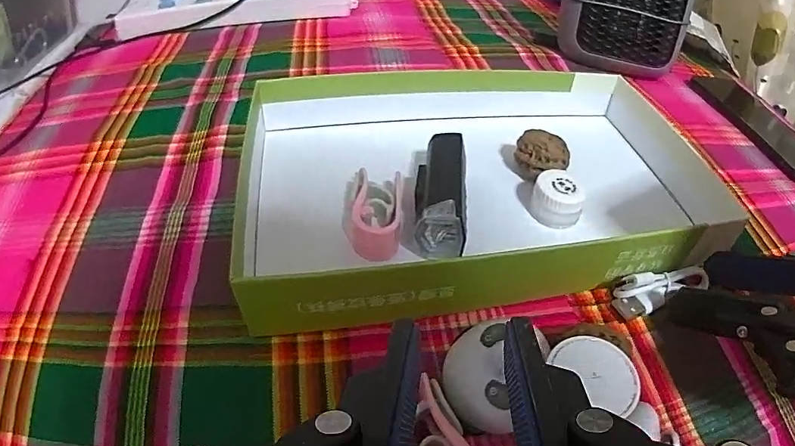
**Suppose the gripper picks items starting from the bottom of the frame and working up. Which of the black phone or the grey fan heater does it pick second?**
the grey fan heater

**If the arm drove the camera straight at either of the pink clip or the black phone at the same speed, which would leave more time to stop before impact?**
the black phone

**Towing the black phone and the white cap at (556, 197) away from the lens together, is the white cap at (556, 197) the trailing one?**
yes

**Which horizontal direction in the image must a gripper holding the pink clip go to deliver it to the walnut, left or right?**
right

**Suppose a gust pushed the black phone rightward in the camera's view. Would that bring it nearer to the grey fan heater side to side?**
no

**A point one quarter of the way from the grey fan heater toward the black phone lies on which side of the grey fan heater, left or right?**
right

